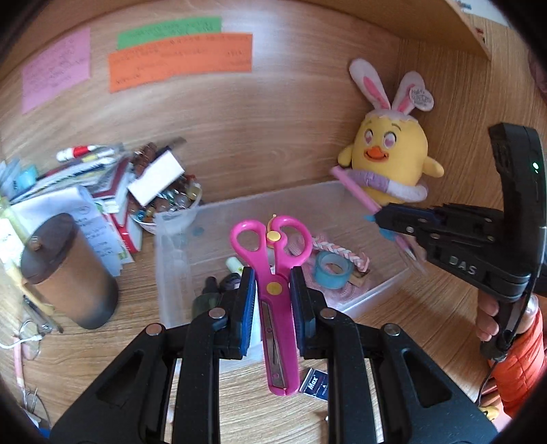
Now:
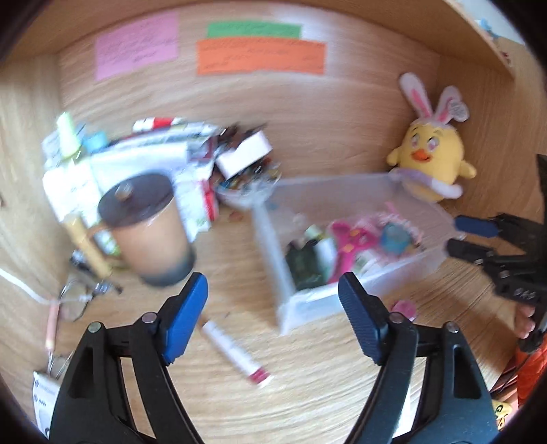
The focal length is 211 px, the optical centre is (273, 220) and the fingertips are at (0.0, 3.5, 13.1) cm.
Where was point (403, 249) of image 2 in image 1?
[346, 281]
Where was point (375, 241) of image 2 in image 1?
[308, 274]
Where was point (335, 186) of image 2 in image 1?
[267, 203]
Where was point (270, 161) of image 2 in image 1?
[194, 178]
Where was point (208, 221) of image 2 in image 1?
[129, 254]
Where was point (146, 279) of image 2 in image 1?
[77, 321]
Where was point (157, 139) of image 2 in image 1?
[68, 175]
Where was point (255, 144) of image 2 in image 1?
[165, 166]
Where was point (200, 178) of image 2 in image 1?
[110, 212]
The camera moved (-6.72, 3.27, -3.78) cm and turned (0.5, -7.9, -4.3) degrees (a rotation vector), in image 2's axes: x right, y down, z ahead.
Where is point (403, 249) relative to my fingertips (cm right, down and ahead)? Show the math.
Match in image 1: (346, 281)
Lens distortion: large, but it has little effect on this depth
Corrected for the turn = (346, 281) rotated by (-0.5, 7.9, 4.3) degrees = (375, 293)
Disparity in y = 293 - 249 = 44 px
Pixels from centre = 293 - 220 = 73 px
Depth = (focal length * move down - pixels from centre * move ahead) / disparity = (211 * 3.27 - 73 * (-3.78)) / 44 = (689.97 - (-275.94)) / 44 = 965.91 / 44 = 22.0 cm
Right of the camera: about 16.0 cm
Down from the camera: about 3.5 cm
From the fingertips = (right, down, depth) - fingertips = (16.0, 3.5, 22.0) - (0.0, 3.5, 13.1) = (16.0, 0.0, 8.9) cm
Between the fingers? no
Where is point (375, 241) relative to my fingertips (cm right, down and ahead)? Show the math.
Match in image 1: (308, 274)
Lens distortion: too large to triangulate
Depth by eye: about 24.2 cm
Right of the camera: about 12.9 cm
Down from the camera: about 2.7 cm
From the fingertips = (right, down, depth) - fingertips = (12.9, 2.7, 24.2) - (0.0, 3.5, 13.1) = (12.9, -0.8, 11.1) cm
Between the fingers? no
